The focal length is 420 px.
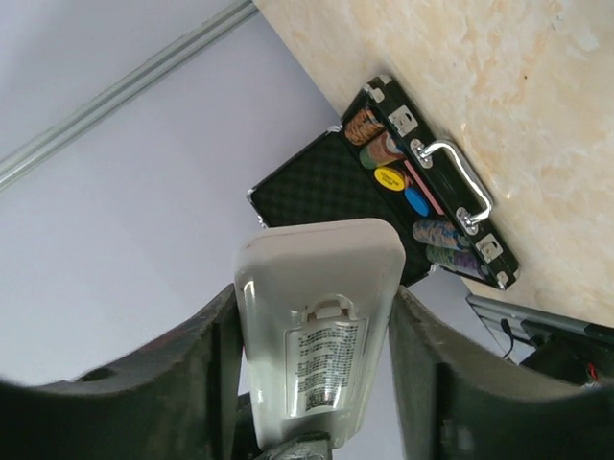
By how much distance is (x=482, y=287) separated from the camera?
0.69m

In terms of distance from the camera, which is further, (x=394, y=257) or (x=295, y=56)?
(x=295, y=56)

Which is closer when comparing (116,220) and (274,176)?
(274,176)

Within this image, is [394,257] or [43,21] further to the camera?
[43,21]

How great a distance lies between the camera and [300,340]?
0.12 meters

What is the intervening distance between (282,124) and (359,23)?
38.5 cm

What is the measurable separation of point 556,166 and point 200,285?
0.66 metres

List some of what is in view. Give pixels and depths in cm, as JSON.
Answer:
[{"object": "labelled back cover", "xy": [326, 369], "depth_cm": 13.4}]

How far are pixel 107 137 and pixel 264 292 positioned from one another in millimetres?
841

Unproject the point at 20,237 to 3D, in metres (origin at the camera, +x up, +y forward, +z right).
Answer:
(-0.014, 0.826, -0.552)

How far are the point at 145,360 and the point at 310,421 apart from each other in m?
0.09

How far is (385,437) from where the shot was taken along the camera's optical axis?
0.80 metres

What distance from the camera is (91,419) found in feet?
0.16

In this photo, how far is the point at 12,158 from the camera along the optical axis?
81.2 centimetres

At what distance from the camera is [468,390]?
60 mm

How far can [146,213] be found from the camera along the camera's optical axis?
2.709ft

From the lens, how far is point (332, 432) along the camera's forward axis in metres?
0.16

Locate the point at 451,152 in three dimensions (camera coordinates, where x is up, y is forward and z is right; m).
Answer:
(0.088, 0.463, 0.164)
